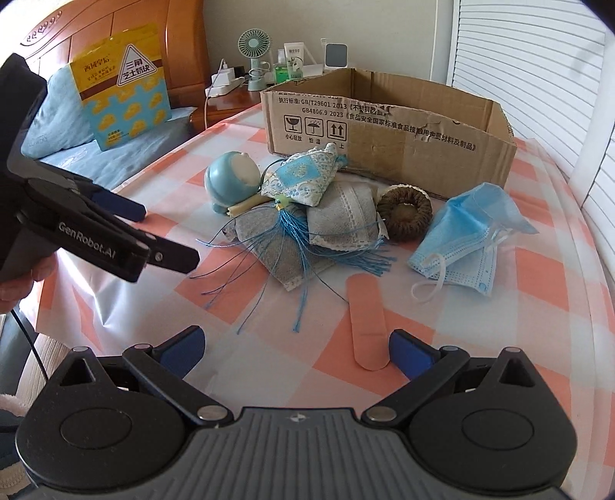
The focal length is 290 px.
- If this image were projected onto a see-through screen, is the yellow snack bag located at [123, 80] on the left or right for viewers on the projector's side?
- left
- If you rotated this photo by 180 degrees, would the pink bandage strip be the higher of the two, compared with the blue-and-white squishy toy?
- yes
- Exchanging the blue-and-white squishy toy with the pink bandage strip, does the blue-and-white squishy toy travel toward the image's right or left side?
- right
- If a banner gradually covered the image from the bottom up, which of the blue-and-white squishy toy or the pink bandage strip would be hidden first?
- the pink bandage strip
- If motion from the blue-and-white squishy toy's position to the pink bandage strip's position continued one more equal step, would it end up to the right or left of the pink bandage strip?
- right
